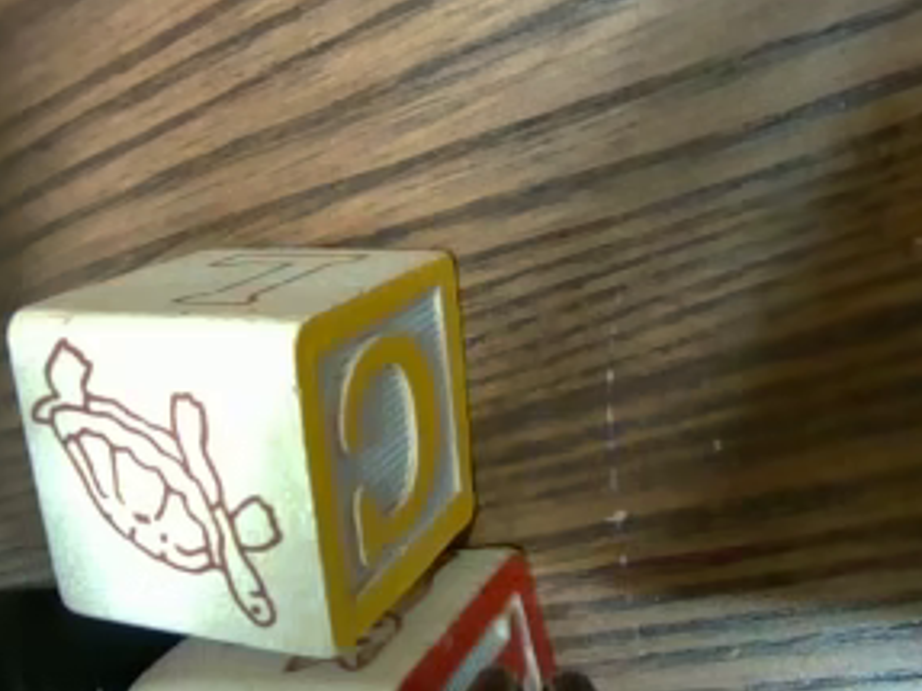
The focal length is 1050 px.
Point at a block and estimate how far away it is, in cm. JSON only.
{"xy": [239, 380], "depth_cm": 8.2}
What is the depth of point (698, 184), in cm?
9.4
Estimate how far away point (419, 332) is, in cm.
9.9
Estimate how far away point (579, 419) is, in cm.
10.5
